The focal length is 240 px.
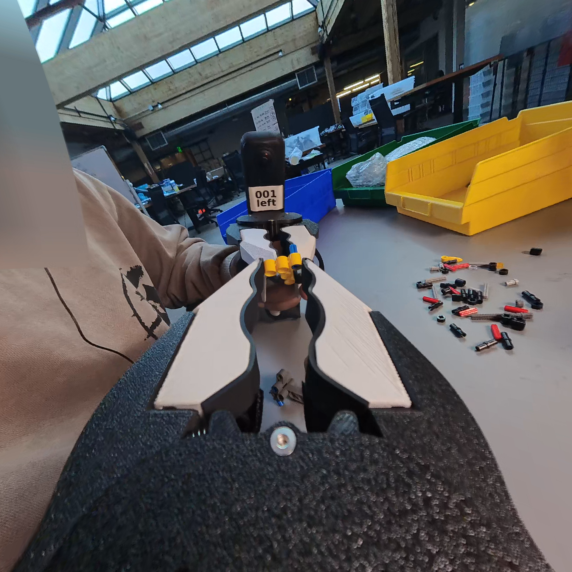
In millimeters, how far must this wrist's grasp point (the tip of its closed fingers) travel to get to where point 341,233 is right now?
400

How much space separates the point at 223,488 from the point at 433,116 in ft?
19.468

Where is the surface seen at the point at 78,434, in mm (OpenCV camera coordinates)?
(-152, 109, 176)

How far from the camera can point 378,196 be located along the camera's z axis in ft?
1.777

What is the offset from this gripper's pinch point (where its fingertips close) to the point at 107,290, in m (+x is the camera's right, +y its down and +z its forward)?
(-0.184, 0.019, 0.095)

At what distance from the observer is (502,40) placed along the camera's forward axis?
3.789 meters

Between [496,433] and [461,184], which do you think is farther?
[461,184]

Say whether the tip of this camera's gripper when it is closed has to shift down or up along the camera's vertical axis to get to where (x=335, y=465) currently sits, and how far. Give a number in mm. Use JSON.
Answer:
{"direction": "down", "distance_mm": 50}

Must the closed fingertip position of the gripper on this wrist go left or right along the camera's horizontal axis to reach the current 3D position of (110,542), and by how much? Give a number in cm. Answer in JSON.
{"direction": "left", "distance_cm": 2.8}

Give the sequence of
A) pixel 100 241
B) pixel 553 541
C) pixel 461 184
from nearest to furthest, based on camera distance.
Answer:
pixel 553 541
pixel 100 241
pixel 461 184

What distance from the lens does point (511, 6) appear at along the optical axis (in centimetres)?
352.7

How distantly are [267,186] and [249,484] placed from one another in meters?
0.268

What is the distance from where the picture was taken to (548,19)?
3.198 meters

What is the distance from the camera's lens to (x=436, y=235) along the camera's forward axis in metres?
0.384

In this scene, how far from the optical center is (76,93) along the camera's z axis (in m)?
4.284

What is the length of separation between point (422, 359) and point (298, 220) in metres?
0.206

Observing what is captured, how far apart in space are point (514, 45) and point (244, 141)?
6.049 meters

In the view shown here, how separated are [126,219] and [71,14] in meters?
7.486

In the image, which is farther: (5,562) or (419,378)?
(5,562)

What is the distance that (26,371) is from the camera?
0.542ft

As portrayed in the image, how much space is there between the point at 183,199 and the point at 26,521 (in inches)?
203.03

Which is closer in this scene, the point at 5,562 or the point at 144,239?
the point at 5,562

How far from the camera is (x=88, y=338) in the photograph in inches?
8.29

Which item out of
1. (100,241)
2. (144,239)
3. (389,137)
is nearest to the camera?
(100,241)

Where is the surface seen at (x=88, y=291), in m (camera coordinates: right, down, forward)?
(-0.189, 0.005, 0.230)

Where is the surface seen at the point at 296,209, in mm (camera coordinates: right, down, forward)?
(25, -175, 546)

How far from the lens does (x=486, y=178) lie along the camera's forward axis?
30.1 cm
